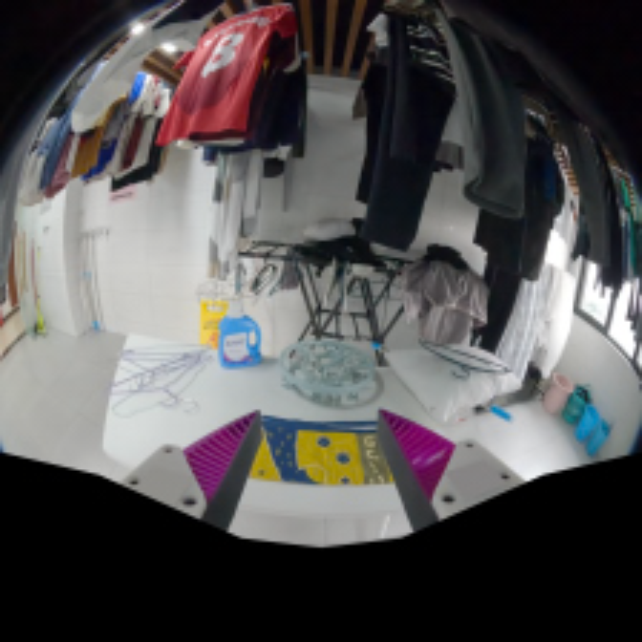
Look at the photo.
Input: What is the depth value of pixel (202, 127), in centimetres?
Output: 49.2 centimetres
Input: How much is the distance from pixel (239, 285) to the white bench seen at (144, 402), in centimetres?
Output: 81.5 centimetres
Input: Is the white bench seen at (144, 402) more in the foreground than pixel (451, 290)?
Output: yes
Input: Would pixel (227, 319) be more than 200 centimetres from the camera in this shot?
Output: no
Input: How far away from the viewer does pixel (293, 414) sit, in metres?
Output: 0.677 metres
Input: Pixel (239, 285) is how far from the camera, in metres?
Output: 1.262 metres
